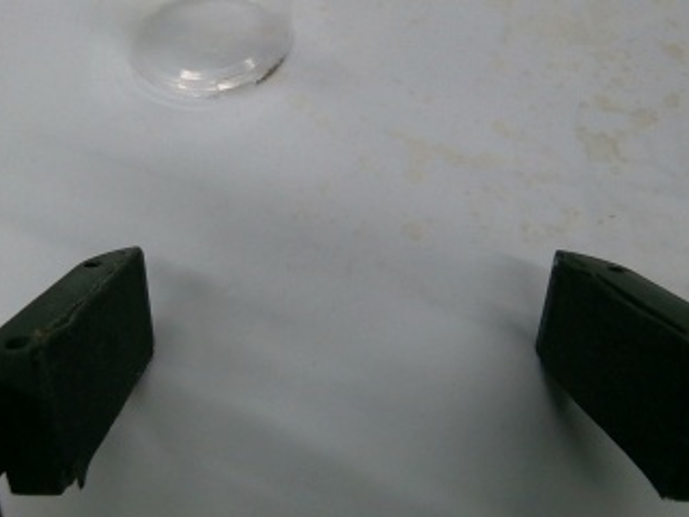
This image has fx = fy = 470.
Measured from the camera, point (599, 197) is 0.124 m away.
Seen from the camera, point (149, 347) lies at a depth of 0.094 m.
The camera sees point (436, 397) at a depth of 0.097 m.
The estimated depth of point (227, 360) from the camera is 0.097 m.
